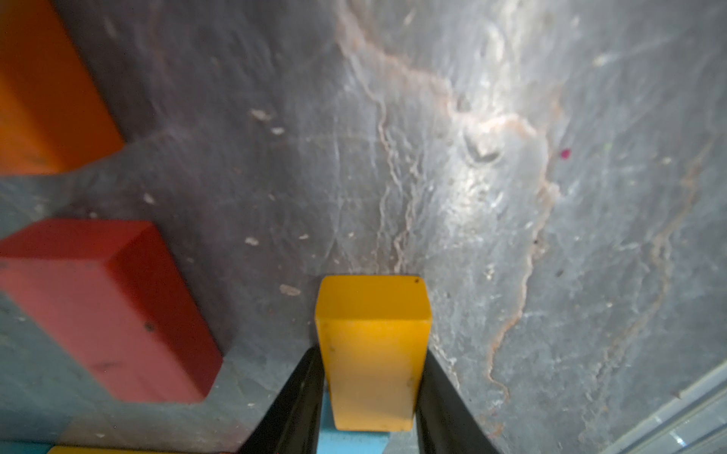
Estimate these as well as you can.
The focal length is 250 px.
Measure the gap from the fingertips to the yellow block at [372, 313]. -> 1.6 in
